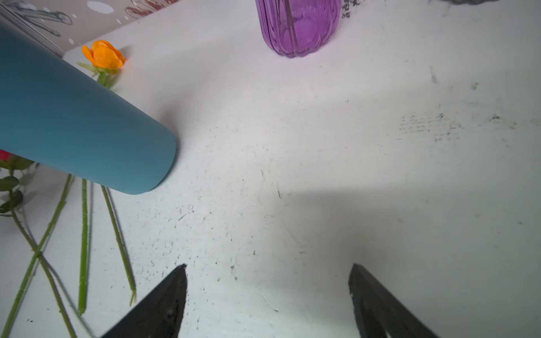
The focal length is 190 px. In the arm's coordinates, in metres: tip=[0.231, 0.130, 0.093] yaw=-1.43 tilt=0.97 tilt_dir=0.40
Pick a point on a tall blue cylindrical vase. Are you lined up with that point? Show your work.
Tall blue cylindrical vase: at (70, 126)
Where the gripper would land if it went straight down: (301, 270)
Offset right in the image ≈ -0.170 m
Offset up in the image ≈ 0.109 m
Image right, in the arm's axes = (cos(yaw), sin(yaw)) = (cos(-1.43), sin(-1.43)) = (0.140, -0.990)
Image up, in the arm's axes = (-sin(yaw), cos(yaw)) = (0.990, 0.140)
Move = offset right × image right + offset up × image up = -0.170 × (0.140, -0.990) + 0.109 × (0.990, 0.140) = (0.084, 0.184) m
Target = tip + move = (0.231, 0.130) + (0.084, 0.184) = (0.315, 0.314) m
Length of the move = √(0.084² + 0.184²) = 0.202 m
Lined up (within 0.02 m)? 0.202 ≥ 0.02, so no
